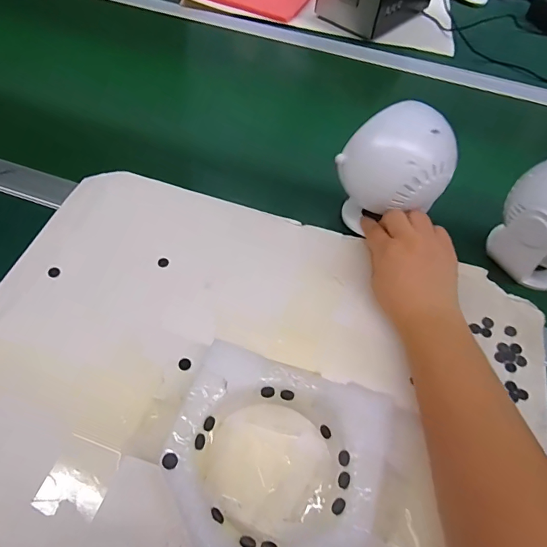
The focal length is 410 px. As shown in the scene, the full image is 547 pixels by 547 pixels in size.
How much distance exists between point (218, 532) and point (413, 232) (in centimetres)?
27.7

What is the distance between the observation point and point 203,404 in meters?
0.299

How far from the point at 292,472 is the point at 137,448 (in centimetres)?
11.8

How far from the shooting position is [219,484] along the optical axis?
0.306m

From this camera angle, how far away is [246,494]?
306 mm

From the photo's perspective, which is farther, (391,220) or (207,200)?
(207,200)

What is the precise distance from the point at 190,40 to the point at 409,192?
122.6 centimetres

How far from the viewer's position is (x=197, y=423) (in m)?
0.292

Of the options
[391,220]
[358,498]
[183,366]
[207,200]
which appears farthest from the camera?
[207,200]

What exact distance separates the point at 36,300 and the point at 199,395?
0.612 feet

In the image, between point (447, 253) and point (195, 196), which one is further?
point (195, 196)

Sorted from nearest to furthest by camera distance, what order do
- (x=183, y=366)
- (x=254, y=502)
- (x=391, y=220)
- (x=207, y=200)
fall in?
(x=254, y=502)
(x=183, y=366)
(x=391, y=220)
(x=207, y=200)

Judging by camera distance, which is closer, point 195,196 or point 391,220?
point 391,220

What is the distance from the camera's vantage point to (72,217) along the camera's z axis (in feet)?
1.387

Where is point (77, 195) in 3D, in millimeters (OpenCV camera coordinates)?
(-215, -86, 439)

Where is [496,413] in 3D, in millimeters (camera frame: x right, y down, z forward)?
(152, 96, 292)

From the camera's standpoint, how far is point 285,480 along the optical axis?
12.28 inches

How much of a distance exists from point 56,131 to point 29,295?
2005 mm

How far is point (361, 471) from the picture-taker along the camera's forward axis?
286 millimetres

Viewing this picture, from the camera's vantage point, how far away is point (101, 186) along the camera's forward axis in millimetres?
442

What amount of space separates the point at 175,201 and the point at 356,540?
34.5 cm

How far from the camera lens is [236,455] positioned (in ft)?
1.038

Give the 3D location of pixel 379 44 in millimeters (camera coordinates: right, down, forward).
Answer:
(178, -387, 688)
